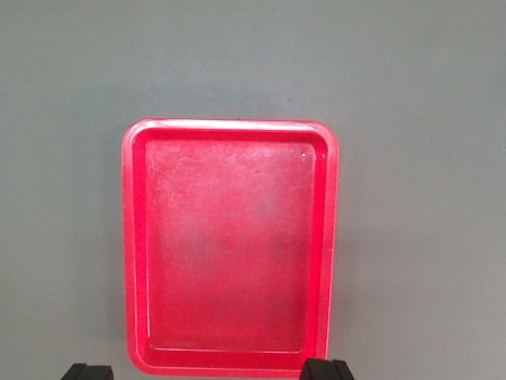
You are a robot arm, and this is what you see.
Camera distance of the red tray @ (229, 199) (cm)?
55.1

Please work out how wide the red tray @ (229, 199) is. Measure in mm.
261

